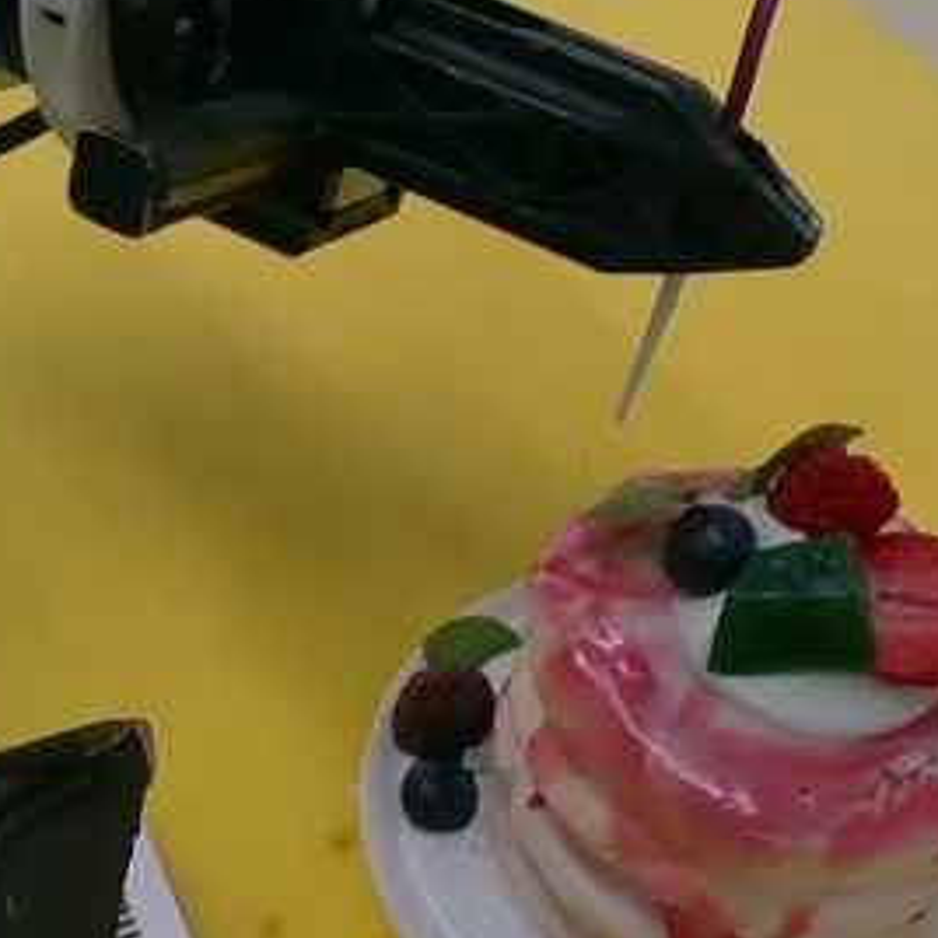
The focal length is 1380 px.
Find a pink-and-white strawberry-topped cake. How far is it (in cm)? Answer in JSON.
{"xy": [740, 747], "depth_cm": 19.6}
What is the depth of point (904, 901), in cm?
20.9
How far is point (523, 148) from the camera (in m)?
0.209
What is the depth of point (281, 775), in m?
0.264
